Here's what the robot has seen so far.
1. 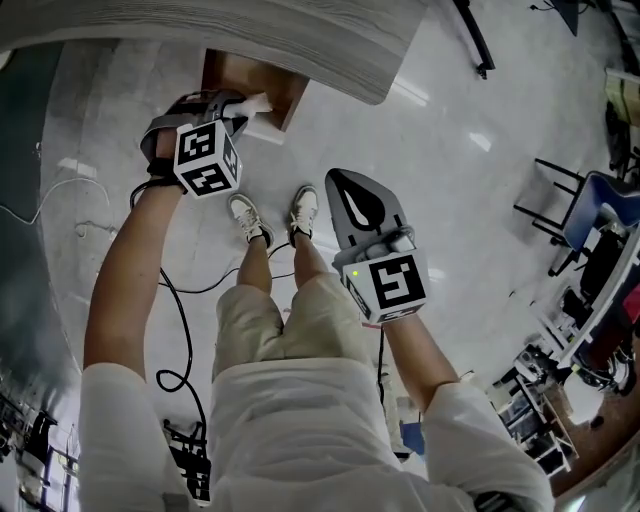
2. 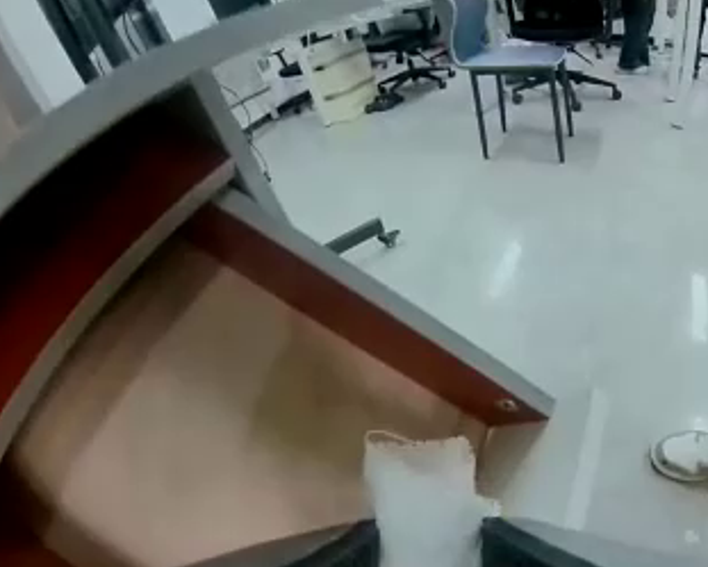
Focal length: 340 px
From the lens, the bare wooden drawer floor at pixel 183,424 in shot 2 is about 162 millimetres away.
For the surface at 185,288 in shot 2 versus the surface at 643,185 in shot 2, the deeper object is the surface at 643,185 in shot 2.
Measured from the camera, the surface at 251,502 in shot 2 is 152 millimetres away.
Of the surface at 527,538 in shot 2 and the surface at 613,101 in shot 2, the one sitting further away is the surface at 613,101 in shot 2.
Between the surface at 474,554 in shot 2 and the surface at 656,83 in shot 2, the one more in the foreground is the surface at 474,554 in shot 2.
